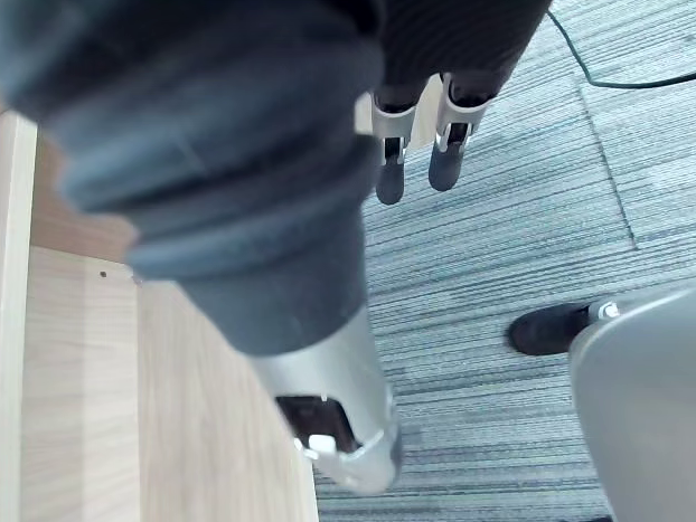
**Question:** Which of the two, the spot at (x=9, y=150) or the spot at (x=600, y=423), is further from the camera?
**Answer:** The spot at (x=9, y=150)

**Question:** Is it the spot at (x=269, y=211) or the spot at (x=680, y=358) that's farther from the camera?
**Answer:** The spot at (x=680, y=358)

**Question:** How far into the scene is the spot at (x=495, y=471), counting from the camera?
**Answer:** Approximately 510 millimetres

**Question:** Let me know the depth of the spot at (x=583, y=485).
**Answer:** Approximately 471 millimetres

**Question:** How far would I have to move to get from the spot at (x=600, y=423) to the spot at (x=583, y=485) in a straight line?
**Answer:** Approximately 485 millimetres

**Question:** How far is the spot at (x=571, y=125) from me, looking through this camera?
**Answer:** Approximately 573 millimetres

**Question:** I'm wondering how far the spot at (x=9, y=150) is from the spot at (x=680, y=358).
**Answer:** Approximately 460 millimetres

